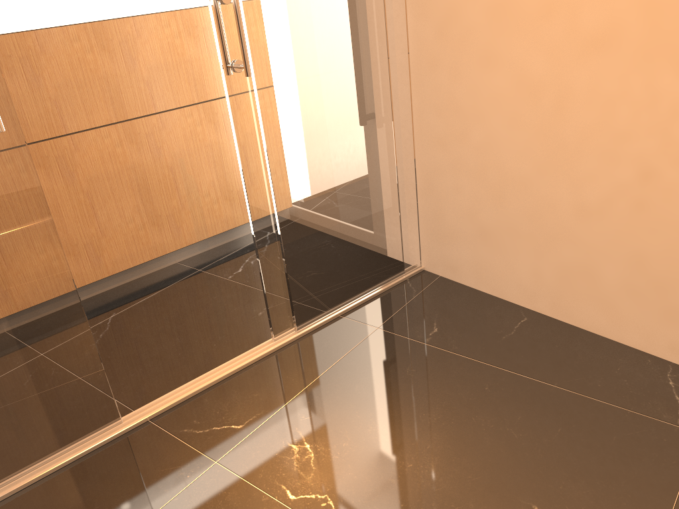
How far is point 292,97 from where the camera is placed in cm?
242

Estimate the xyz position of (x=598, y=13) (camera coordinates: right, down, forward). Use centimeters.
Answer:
(91, -85, 207)

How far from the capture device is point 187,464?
2114mm

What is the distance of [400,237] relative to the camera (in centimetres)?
308

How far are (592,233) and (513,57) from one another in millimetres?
781

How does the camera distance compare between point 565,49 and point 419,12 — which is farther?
point 419,12

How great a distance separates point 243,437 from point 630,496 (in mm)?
1316

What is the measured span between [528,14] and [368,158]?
920 mm

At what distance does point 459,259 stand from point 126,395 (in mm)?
1712

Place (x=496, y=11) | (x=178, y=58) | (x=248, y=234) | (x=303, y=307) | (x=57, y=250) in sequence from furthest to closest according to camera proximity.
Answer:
1. (x=248, y=234)
2. (x=178, y=58)
3. (x=303, y=307)
4. (x=496, y=11)
5. (x=57, y=250)

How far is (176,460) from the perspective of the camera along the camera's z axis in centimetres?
214

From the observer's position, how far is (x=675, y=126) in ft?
6.58

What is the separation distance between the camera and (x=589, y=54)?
2141mm

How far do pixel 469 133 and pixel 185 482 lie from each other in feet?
6.14

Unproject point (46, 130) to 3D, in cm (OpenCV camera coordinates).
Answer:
(-149, -63, 299)

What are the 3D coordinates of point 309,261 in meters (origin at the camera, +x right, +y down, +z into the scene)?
(-0.14, 0.03, 2.71)

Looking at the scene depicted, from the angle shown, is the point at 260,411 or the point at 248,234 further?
the point at 248,234

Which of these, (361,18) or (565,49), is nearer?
(565,49)

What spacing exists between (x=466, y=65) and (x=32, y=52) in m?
2.07

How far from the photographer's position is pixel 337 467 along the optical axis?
6.64 feet

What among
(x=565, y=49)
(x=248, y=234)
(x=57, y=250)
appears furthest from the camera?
(x=248, y=234)

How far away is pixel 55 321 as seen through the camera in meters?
2.06

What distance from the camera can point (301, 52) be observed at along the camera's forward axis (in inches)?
94.0
